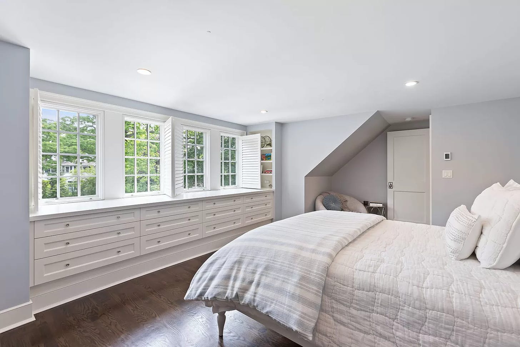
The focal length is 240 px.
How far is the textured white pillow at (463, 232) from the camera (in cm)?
143.3
